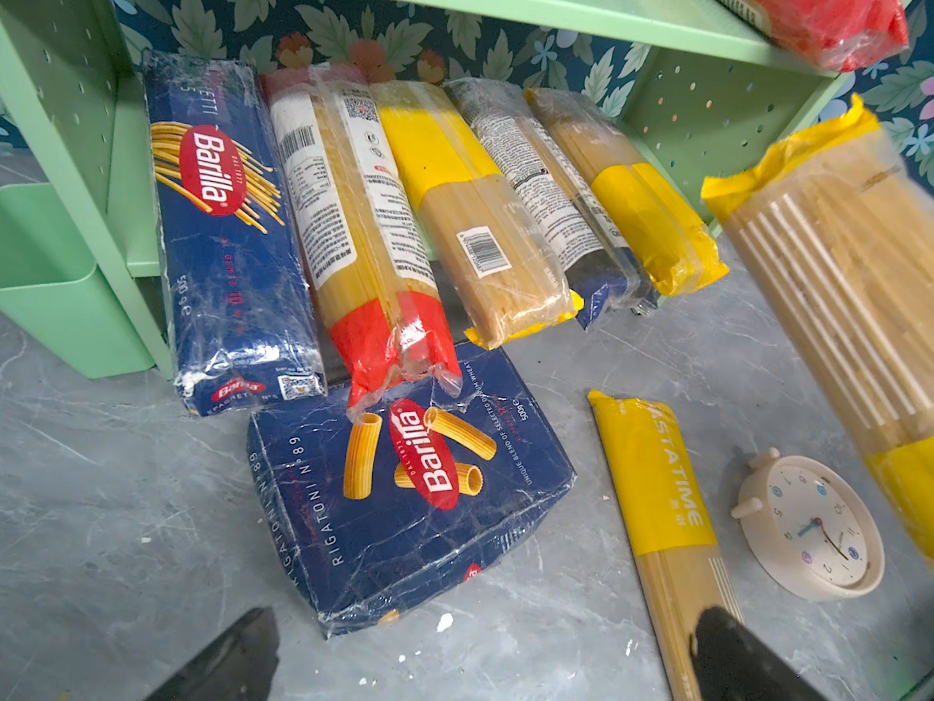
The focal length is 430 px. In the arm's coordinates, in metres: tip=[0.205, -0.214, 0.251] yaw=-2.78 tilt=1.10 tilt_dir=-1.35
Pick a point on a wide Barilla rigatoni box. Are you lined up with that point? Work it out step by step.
Wide Barilla rigatoni box: pixel (383, 534)
Where the gripper would land if lowered vertically: (392, 690)
Offset right in the picture ≈ -0.019 m
Offset up in the picture ≈ 0.076 m
Picture right, in the arm's axes = (cos(yaw), sin(yaw)) = (cos(-2.78), sin(-2.78)) = (-0.935, -0.354)
Picture up, in the arm's axes = (-sin(yaw), cos(yaw)) = (0.354, -0.935)
Move = offset right × picture right + offset up × picture up = -0.019 × (-0.935, -0.354) + 0.076 × (0.354, -0.935) = (0.045, -0.064) m
Target = tip + move = (0.205, -0.214) + (0.045, -0.064) = (0.250, -0.278) m
Distance to move = √(0.045² + (-0.064)²) = 0.078 m
Lined up (within 0.02 m)? 0.078 ≥ 0.02, so no
